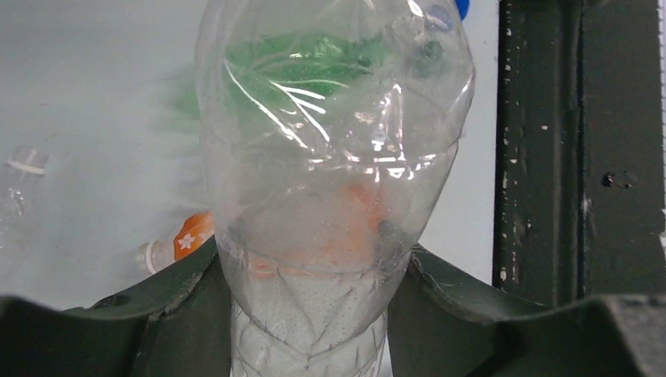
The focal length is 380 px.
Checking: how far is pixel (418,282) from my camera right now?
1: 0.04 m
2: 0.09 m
2
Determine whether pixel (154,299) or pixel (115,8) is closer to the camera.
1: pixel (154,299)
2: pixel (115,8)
1
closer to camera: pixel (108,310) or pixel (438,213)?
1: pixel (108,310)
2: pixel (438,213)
1
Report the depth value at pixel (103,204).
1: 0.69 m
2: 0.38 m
2
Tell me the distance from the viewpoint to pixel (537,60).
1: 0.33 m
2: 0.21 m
1
